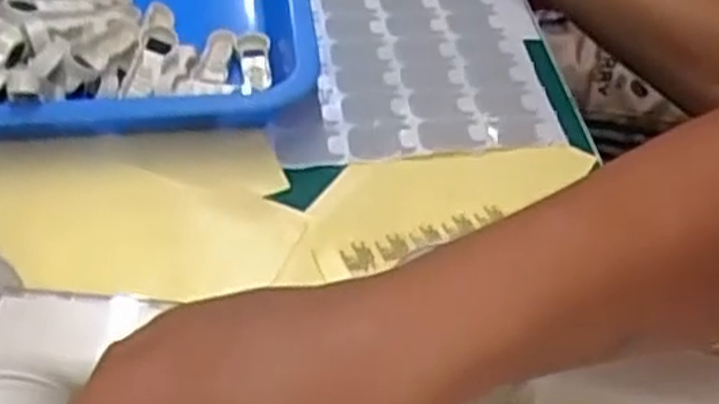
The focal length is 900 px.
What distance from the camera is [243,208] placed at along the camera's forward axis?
42.2 cm

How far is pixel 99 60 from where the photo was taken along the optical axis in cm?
45.3

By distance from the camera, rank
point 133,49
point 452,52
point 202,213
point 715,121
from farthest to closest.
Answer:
point 452,52, point 133,49, point 202,213, point 715,121

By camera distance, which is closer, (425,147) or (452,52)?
(425,147)

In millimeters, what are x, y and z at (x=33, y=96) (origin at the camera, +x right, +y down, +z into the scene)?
(-149, -48, 420)

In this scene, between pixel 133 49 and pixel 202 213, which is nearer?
pixel 202 213

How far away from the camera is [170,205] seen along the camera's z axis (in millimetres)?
422

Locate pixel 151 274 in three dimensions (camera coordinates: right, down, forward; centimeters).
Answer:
(-9.4, 3.3, 41.7)

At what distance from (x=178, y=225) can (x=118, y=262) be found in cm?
3.1

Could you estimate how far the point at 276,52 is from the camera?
499 millimetres

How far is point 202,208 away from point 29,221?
7.8cm

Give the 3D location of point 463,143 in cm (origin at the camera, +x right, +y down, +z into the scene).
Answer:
(5.4, -3.1, 46.2)

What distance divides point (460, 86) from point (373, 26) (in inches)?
2.99

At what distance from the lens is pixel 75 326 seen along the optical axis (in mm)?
331

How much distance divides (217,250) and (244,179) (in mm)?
40

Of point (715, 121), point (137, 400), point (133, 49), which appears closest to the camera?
point (137, 400)

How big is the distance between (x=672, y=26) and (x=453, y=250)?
332mm

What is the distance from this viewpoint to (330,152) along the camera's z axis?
45.8 centimetres

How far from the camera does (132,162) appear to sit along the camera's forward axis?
17.02 inches

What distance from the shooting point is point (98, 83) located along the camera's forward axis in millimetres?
460

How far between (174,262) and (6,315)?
0.099 m

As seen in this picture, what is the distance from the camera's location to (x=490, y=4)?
55.9 centimetres
